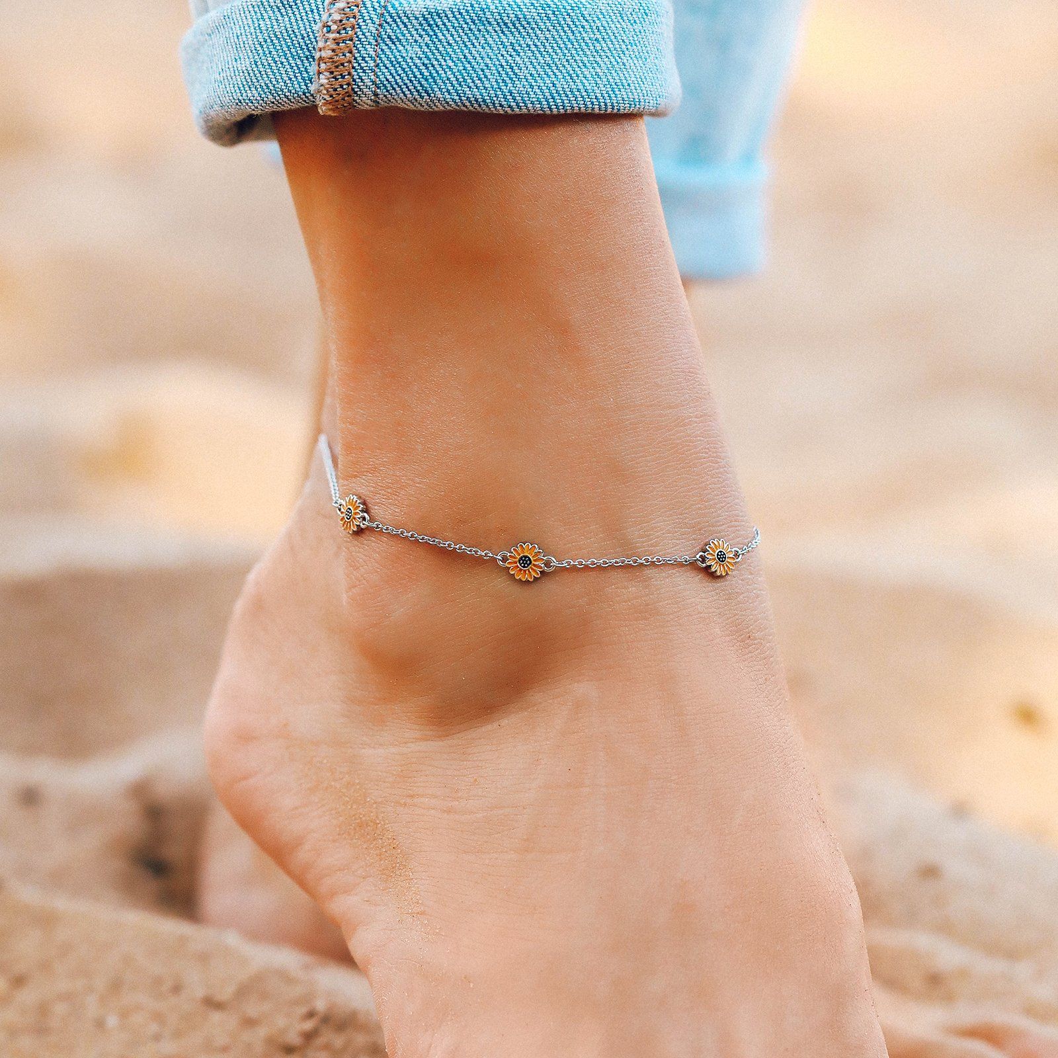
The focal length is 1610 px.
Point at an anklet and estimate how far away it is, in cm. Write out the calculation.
Position in the image: (526, 555)
Endpoints: (336, 507), (729, 570)
Size in the image = sqrt((729 - 336)^2 + (570 - 507)^2) = 398 px
True size ≈ 7.0 cm
Distance from the camera = focal length * true size / size in the image = 1610 * 7.0 / 398 = 28.3 cm
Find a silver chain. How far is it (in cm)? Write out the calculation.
Position in the image: (504, 555)
Endpoints: (332, 500), (738, 561)
Size in the image = sqrt((738 - 332)^2 + (561 - 500)^2) = 411 px
True size ≈ 7.3 cm
Distance from the camera = focal length * true size / size in the image = 1610 * 7.3 / 411 = 28.6 cm
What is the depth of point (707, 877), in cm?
27.5
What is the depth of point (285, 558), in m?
0.325
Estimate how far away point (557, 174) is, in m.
0.268
